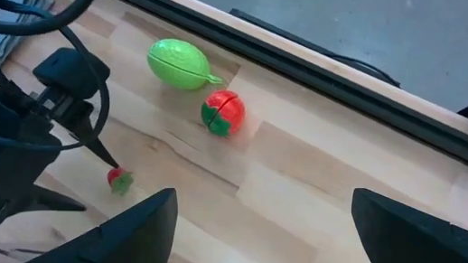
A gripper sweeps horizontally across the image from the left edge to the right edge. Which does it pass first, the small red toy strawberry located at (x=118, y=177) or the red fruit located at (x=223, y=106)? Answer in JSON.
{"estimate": "the small red toy strawberry"}
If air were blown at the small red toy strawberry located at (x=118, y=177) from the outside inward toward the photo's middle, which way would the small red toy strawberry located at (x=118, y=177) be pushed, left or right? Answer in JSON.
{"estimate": "right"}
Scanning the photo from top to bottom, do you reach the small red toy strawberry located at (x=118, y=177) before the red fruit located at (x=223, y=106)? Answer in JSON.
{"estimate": "no"}
